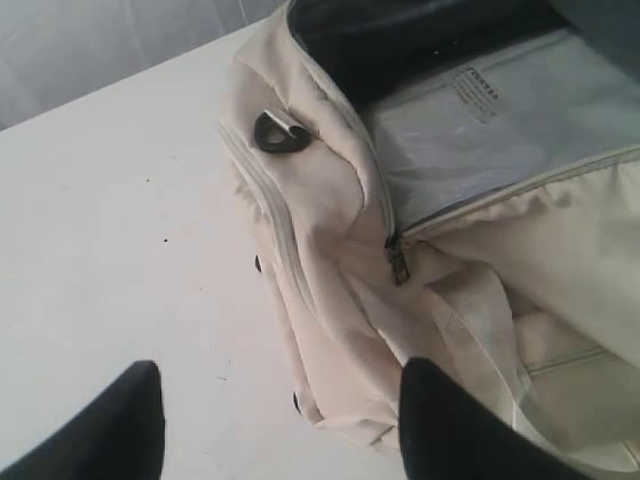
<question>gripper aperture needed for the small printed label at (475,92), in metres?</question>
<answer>0.026 m</answer>
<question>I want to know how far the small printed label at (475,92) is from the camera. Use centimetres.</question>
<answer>The camera is 45.0 cm from the small printed label at (475,92).</answer>
